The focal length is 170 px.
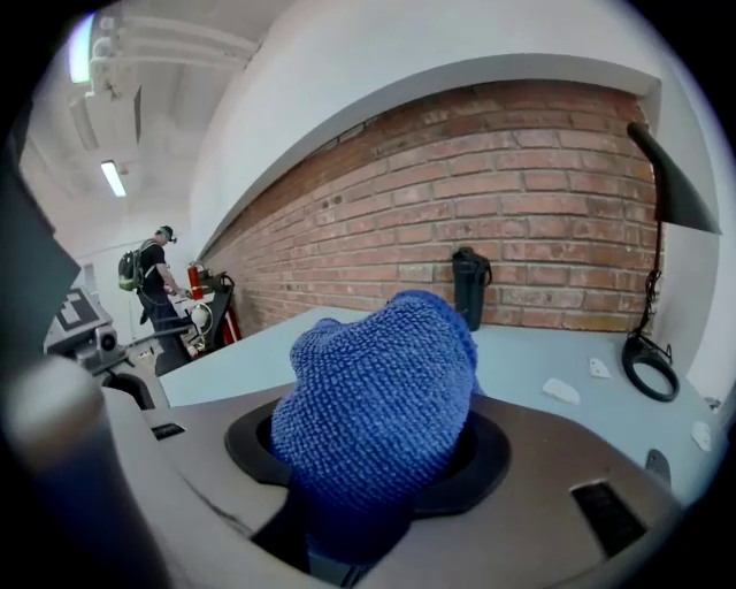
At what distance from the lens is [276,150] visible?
556mm

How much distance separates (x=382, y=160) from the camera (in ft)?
1.567

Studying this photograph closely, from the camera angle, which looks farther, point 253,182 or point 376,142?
point 253,182

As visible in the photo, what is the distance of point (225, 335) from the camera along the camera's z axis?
1638mm

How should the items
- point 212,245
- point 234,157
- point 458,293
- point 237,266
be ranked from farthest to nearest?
point 212,245 > point 237,266 > point 234,157 > point 458,293

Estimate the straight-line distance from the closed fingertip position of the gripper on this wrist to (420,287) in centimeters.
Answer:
44.9

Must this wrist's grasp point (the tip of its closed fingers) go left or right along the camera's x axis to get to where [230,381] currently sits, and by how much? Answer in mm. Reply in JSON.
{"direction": "left", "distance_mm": 302}

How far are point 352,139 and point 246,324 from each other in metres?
1.929

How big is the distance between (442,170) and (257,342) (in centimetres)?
74.7

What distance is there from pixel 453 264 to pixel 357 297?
381mm

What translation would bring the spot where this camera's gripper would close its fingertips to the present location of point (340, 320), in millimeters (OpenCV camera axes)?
(-88, 48, 496)

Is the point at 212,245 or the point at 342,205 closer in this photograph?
the point at 342,205

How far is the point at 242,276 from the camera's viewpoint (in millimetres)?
1394

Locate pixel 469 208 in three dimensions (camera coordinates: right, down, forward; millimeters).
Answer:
(263, -215, 387)

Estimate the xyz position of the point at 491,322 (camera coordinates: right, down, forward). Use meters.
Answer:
(0.345, 0.086, 0.421)

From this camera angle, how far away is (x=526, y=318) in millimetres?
365

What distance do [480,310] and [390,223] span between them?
0.359m

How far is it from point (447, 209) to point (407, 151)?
8.69 inches

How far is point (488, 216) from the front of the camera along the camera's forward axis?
0.368 metres

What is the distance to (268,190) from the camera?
33.87 inches

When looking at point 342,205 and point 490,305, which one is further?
point 342,205

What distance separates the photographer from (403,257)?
527 mm

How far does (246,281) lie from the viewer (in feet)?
4.377

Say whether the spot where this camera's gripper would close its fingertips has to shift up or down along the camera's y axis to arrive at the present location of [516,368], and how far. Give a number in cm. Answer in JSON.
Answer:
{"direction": "down", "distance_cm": 9.2}

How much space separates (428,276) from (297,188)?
71.6cm

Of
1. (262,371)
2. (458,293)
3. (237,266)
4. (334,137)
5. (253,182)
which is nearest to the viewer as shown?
(262,371)

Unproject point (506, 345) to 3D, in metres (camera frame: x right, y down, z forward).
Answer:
(0.314, 0.123, 0.324)
